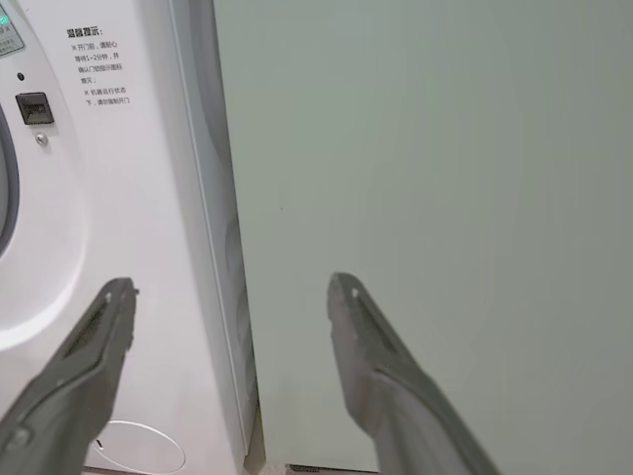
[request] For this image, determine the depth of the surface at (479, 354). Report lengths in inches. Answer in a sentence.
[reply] The distance from the camera to the surface at (479, 354) comes out to 16.4 inches.
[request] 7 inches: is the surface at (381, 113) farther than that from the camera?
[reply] yes
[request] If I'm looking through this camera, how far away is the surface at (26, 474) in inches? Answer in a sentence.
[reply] The photo places the surface at (26, 474) at a depth of 2.2 inches.
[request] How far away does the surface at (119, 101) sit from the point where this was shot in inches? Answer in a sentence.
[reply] The distance from the camera to the surface at (119, 101) comes out to 11.0 inches.
